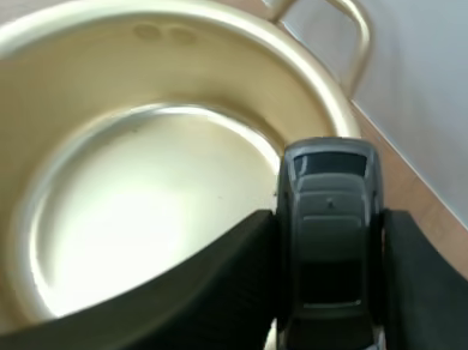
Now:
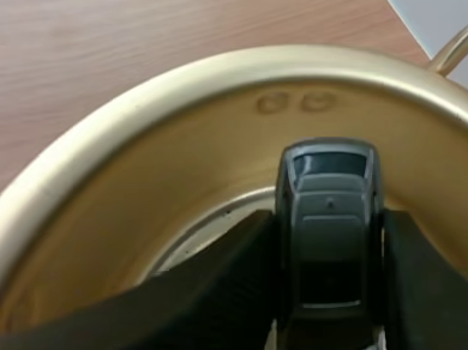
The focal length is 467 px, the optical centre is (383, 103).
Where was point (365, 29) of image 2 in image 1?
out of view
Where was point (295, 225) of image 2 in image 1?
on the gripper
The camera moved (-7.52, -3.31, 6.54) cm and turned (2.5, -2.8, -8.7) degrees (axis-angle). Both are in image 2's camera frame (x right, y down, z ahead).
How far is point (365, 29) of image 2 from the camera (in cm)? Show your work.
Same point in image 1: out of view, so can't triangulate
Estimated depth: about 25.2 cm
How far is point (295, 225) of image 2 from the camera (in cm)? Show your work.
Same point in image 1: it moves with the camera, so can't triangulate
Estimated depth: about 10.2 cm
